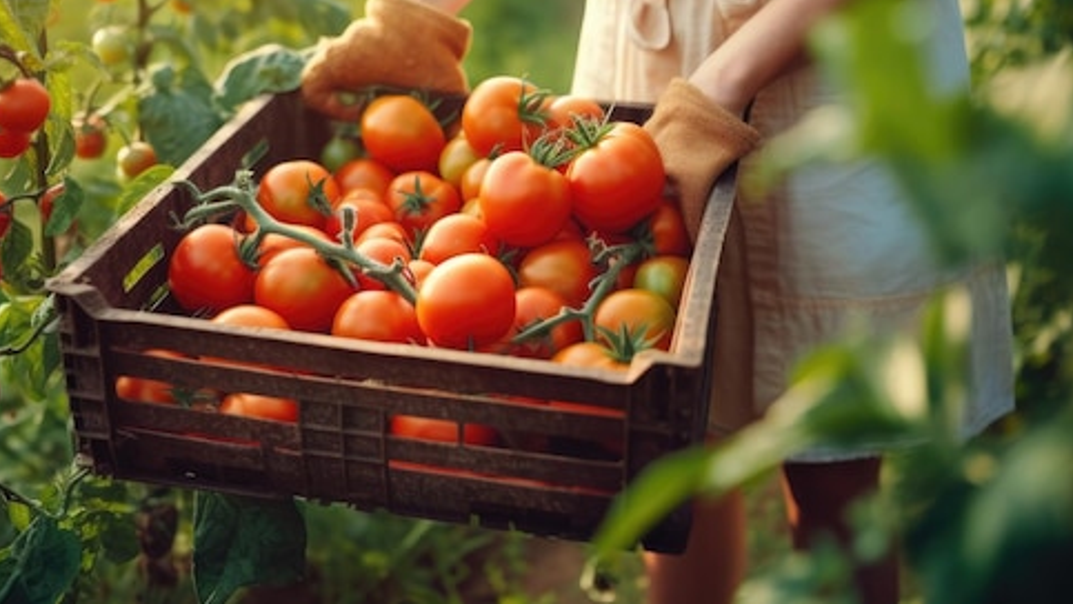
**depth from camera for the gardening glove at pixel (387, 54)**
1.57 meters.

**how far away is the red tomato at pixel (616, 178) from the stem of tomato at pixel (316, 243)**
0.21 meters.

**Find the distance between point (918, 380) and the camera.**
0.92 meters.

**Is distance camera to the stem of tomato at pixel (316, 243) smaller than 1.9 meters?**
Yes.

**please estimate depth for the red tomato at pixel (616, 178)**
1.36 meters.

